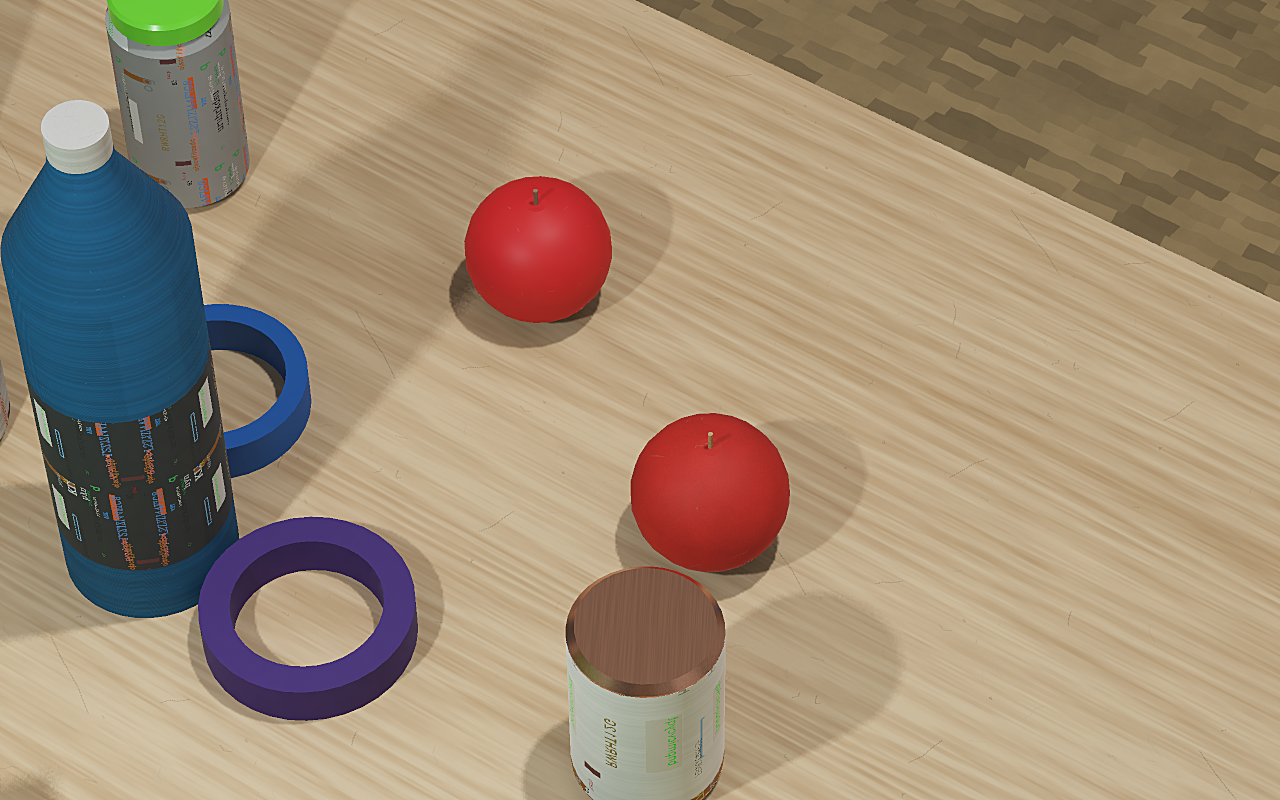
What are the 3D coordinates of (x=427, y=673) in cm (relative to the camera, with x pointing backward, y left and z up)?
(-186.3, 10.5, -13.5)

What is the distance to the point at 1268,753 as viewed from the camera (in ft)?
5.999

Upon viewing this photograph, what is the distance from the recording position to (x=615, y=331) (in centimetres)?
200.1

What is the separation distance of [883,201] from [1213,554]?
0.287 m

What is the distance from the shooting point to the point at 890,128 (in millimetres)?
2092

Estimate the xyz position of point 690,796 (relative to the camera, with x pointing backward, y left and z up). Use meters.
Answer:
(-1.800, -0.024, -0.189)

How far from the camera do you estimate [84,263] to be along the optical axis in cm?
169.6

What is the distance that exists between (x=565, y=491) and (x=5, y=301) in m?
0.327

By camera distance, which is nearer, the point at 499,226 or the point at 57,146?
the point at 57,146

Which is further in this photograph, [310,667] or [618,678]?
[310,667]

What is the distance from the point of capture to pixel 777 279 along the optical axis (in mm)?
2023

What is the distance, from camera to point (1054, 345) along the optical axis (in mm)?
1992

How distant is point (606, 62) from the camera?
2.126m

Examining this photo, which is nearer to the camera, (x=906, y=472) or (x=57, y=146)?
(x=57, y=146)

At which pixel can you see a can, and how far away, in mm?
(646, 686), 1724 mm

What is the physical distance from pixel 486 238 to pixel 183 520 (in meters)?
0.237

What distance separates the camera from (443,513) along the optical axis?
1.926 metres

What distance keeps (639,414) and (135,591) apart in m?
0.281
